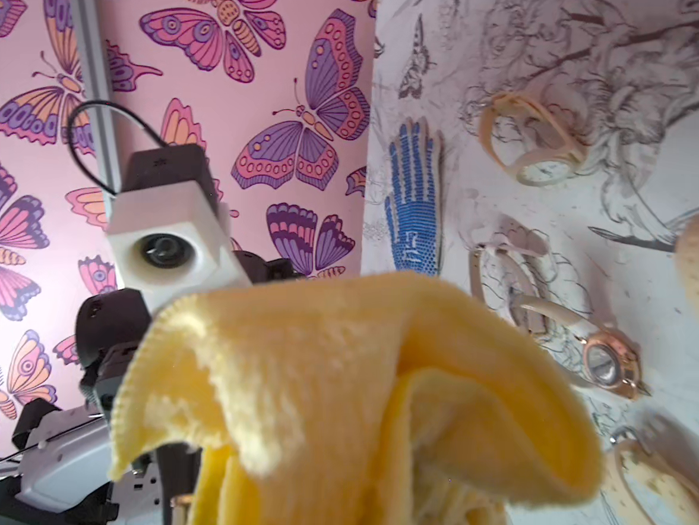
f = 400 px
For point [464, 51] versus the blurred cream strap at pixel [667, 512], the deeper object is point [464, 51].
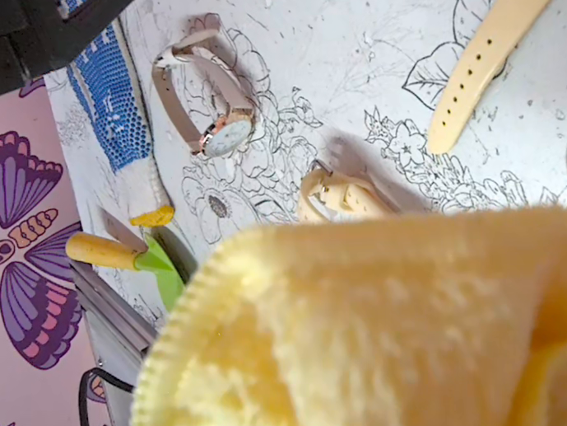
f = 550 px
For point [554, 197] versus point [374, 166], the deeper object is point [374, 166].
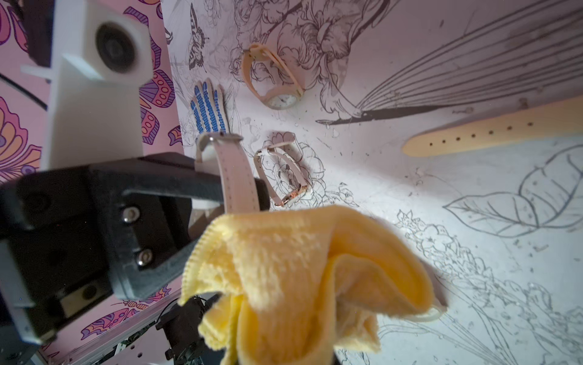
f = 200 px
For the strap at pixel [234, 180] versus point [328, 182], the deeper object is point [328, 182].
